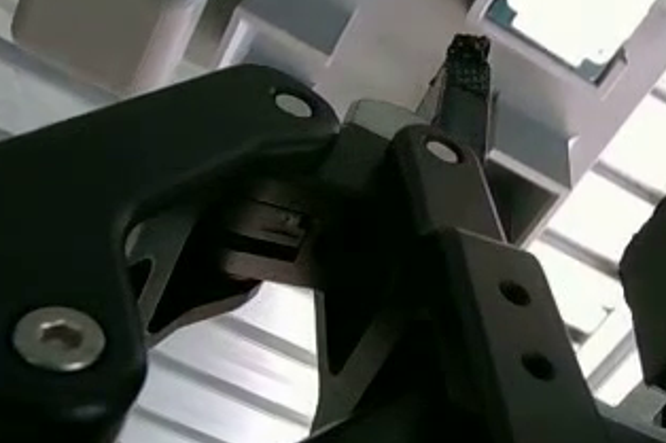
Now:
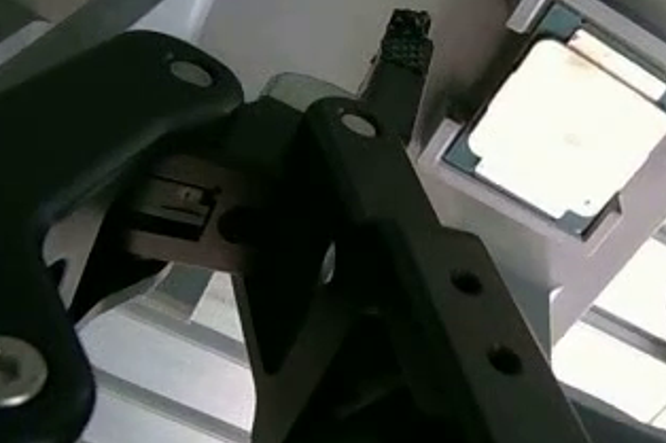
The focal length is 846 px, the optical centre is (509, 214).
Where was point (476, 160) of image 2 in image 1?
[512, 14]
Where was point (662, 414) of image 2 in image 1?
hidden
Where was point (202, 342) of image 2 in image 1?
hidden
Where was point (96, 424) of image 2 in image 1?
hidden
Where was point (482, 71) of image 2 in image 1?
out of view
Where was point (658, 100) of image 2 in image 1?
out of view
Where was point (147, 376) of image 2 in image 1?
hidden
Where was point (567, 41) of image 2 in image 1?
out of view
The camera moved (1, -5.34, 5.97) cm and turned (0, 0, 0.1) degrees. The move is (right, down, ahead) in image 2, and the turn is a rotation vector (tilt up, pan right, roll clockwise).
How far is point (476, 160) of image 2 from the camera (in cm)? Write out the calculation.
Match in image 1: (512, 14)
Lens distortion: small
Without the rotation = (512, 14) rotated by (0, 0, -0.1) degrees = (512, 14)
Parallax in y = 14 - 160 = -146 px
Pixels from centre = 14 - 214 = -200 px
Depth = (focal length * move down - pixels from centre * move ahead) / parallax = (846 * (-5.34) - (-200) * 5.97) / (-146) = (-4517.64 - (-1194)) / (-146) = -3323.64 / (-146) = 22.8 cm
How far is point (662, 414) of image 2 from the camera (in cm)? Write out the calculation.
Match in image 1: hidden, so can't triangulate
Depth by eye: about 30.8 cm
